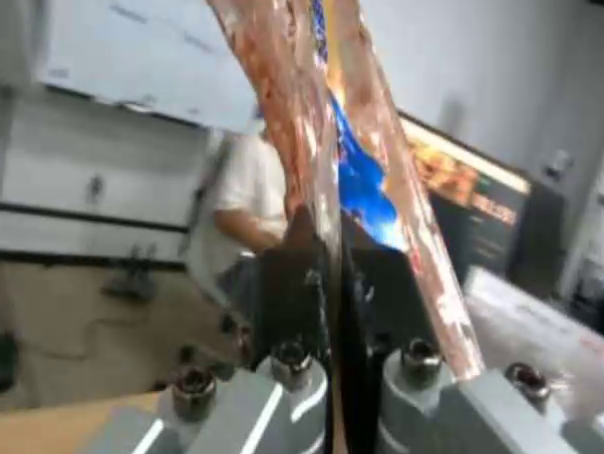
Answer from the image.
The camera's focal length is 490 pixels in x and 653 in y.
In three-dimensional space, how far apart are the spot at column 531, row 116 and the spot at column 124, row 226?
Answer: Estimated: 5.01 metres.
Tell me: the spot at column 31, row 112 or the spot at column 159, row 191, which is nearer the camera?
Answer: The closer one is the spot at column 31, row 112.
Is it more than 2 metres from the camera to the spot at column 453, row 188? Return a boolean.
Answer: False
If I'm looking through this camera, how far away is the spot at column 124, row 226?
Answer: That's 3.00 metres.
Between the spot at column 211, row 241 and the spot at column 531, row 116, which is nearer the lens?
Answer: Going with the spot at column 211, row 241.
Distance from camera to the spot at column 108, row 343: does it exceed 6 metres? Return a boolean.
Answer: False
